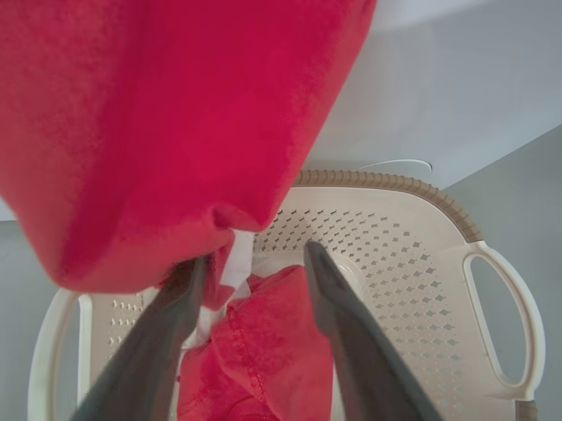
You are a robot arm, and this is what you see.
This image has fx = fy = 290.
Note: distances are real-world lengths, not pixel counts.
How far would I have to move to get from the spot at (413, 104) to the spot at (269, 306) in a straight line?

Estimated: 16.1 centimetres.

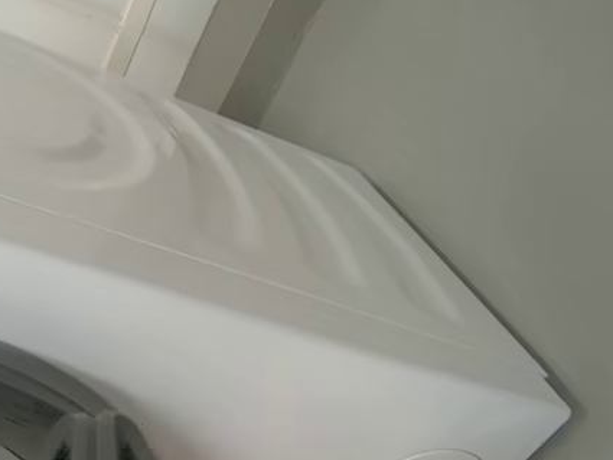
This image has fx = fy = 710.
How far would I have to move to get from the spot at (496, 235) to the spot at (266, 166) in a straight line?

Estimated: 22.5 centimetres.

